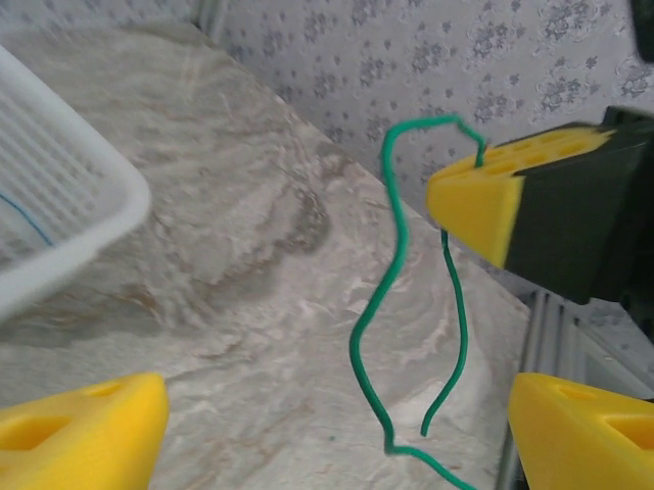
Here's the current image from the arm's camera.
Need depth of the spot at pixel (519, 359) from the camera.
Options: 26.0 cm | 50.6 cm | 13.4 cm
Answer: 50.6 cm
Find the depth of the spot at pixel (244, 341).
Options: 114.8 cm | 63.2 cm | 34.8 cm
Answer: 34.8 cm
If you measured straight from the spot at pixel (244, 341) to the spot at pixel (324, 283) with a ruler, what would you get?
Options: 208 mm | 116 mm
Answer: 116 mm
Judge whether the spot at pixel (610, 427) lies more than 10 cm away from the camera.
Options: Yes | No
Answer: No
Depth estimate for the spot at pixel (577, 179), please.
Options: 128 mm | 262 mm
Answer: 128 mm
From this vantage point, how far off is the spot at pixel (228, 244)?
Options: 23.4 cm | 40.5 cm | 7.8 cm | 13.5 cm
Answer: 40.5 cm
